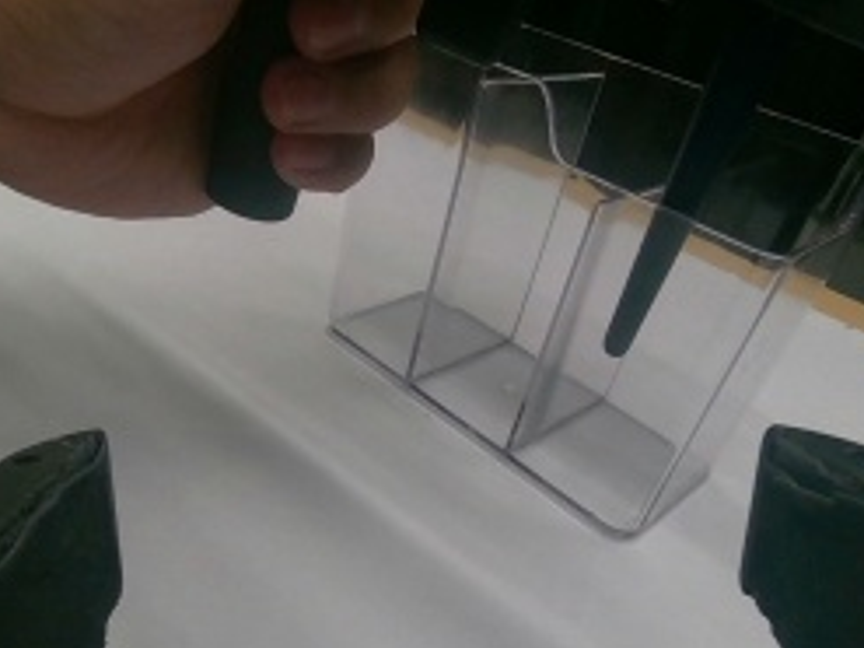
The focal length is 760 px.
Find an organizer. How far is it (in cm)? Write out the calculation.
Location: (505, 211)
Edges: (465, 427), (677, 80)
Apparent size = sqrt((677 - 465)^2 + (427 - 80)^2) = 407 px
True size ≈ 11.6 cm
Distance from the camera = focal length * true size / apparent size = 760 * 11.6 / 407 = 21.7 cm
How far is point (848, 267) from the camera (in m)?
1.495
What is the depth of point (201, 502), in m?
0.194
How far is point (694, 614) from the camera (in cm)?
19.4
